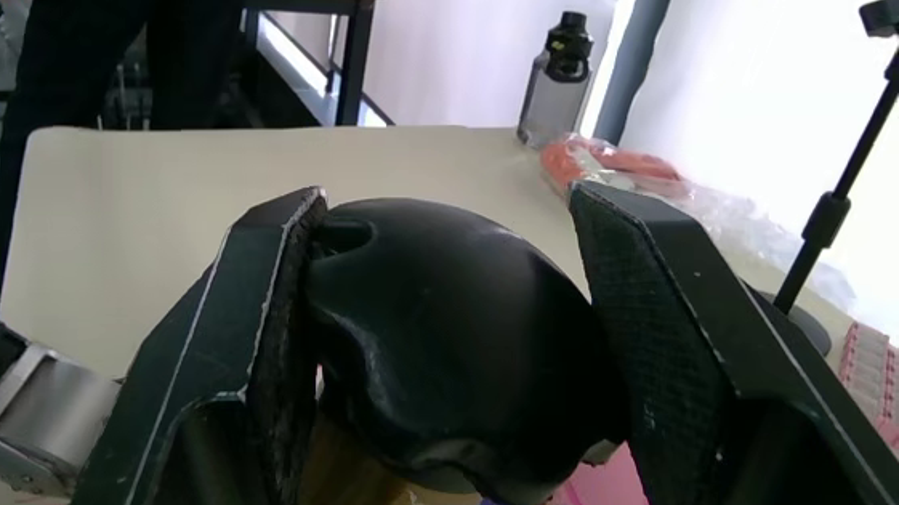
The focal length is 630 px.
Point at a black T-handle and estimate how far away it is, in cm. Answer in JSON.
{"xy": [451, 347], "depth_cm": 7.0}
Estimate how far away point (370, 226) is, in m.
0.084
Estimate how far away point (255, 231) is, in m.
0.078
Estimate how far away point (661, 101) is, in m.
1.031
